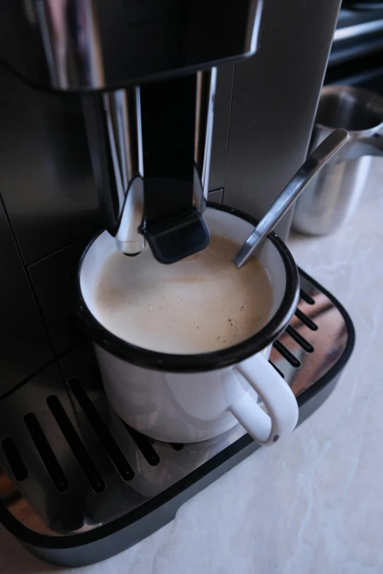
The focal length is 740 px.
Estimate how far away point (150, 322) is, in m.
0.322
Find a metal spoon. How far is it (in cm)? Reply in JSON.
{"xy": [291, 192], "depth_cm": 33.3}
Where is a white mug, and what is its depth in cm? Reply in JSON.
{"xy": [199, 377], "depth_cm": 30.4}
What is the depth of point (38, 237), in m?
0.320
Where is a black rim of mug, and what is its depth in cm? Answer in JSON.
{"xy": [203, 357], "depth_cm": 28.9}
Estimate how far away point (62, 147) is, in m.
0.305
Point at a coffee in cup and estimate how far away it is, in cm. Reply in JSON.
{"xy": [183, 300], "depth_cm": 33.2}
